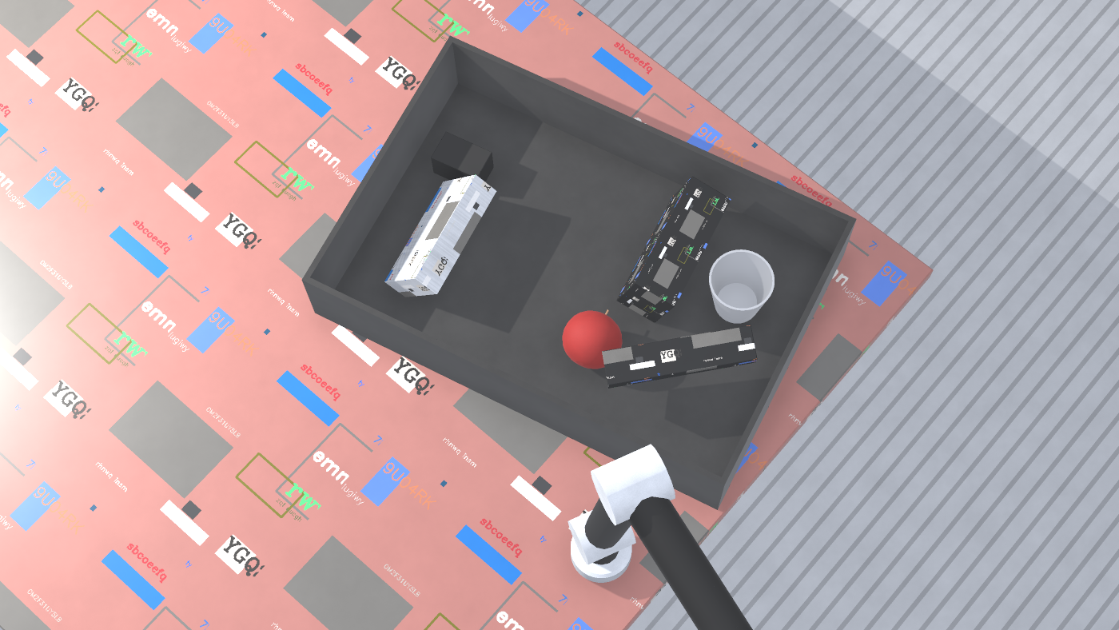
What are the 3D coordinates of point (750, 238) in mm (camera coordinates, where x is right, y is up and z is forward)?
(260, 104, 2406)

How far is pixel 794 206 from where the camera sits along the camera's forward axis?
2.32 meters

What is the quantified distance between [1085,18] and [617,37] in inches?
45.23

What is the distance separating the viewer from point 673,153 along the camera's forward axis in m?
2.36

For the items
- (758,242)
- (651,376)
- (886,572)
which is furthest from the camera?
(886,572)

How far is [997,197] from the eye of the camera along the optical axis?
311.7 cm

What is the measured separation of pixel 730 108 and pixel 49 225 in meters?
1.29

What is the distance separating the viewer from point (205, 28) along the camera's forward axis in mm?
2536

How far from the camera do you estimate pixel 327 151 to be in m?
2.46

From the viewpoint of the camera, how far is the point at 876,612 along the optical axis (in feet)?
9.38

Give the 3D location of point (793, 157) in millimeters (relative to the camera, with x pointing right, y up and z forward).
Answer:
(417, 282, 3150)

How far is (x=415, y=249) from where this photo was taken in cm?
234.7

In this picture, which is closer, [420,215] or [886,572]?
[420,215]

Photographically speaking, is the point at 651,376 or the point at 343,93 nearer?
the point at 651,376

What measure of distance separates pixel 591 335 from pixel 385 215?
35.7 centimetres

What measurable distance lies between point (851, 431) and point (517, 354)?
0.84 meters

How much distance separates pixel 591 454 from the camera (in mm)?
2304

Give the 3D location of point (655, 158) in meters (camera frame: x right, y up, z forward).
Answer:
(0.131, 0.213, 2.400)

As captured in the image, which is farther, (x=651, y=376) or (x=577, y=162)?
(x=577, y=162)

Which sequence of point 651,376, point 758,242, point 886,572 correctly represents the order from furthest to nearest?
point 886,572
point 758,242
point 651,376

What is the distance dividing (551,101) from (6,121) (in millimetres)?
774

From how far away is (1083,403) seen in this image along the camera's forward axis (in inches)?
117.34

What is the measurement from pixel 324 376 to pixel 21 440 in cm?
40.4
